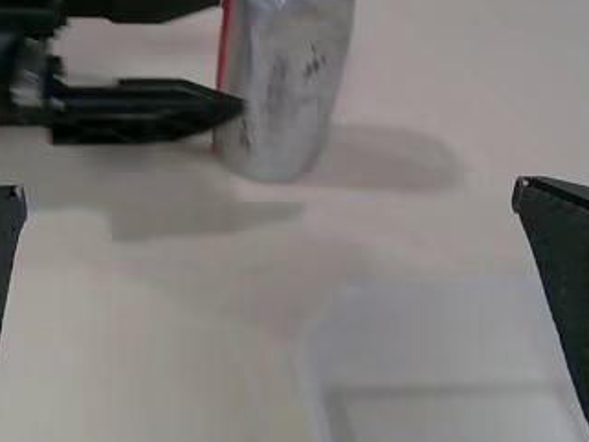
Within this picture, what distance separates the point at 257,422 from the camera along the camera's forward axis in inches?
9.25

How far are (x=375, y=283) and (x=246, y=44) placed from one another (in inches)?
4.12

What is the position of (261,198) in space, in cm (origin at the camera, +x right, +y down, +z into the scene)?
(-1.5, -1.0, 31.1)

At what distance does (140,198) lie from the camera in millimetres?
300

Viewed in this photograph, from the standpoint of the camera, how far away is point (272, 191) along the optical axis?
31.5 cm

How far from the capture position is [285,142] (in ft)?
1.008

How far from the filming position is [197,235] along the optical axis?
29.0 centimetres

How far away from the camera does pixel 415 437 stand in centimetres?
24.0

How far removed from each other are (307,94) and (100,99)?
8.4 cm

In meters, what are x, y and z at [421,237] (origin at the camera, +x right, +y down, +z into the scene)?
(0.052, 0.006, 0.309)

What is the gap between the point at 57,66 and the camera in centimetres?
26.1

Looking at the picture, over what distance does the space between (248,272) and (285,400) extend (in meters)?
0.056

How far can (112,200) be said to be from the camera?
11.65 inches

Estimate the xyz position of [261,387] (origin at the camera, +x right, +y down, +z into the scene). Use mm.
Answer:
(-11, 54, 244)

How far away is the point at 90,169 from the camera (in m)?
0.307

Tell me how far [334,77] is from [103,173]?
107 mm
